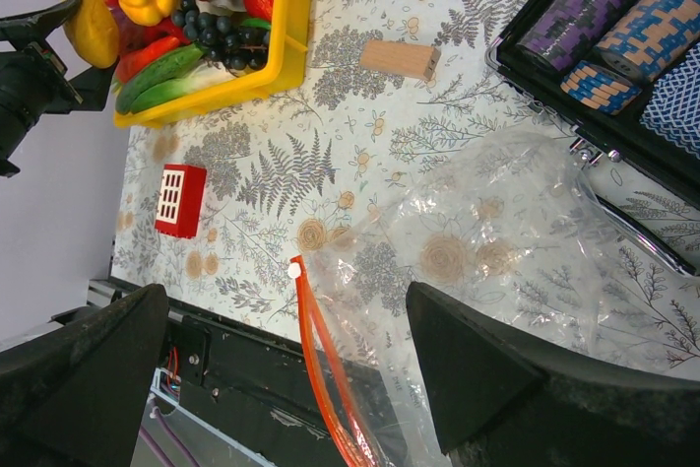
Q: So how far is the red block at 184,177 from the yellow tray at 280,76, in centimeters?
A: 20.3 centimeters
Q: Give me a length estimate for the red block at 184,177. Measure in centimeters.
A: 9.7 centimeters
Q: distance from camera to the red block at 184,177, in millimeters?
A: 579 millimeters
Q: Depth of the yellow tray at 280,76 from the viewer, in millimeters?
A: 454 millimeters
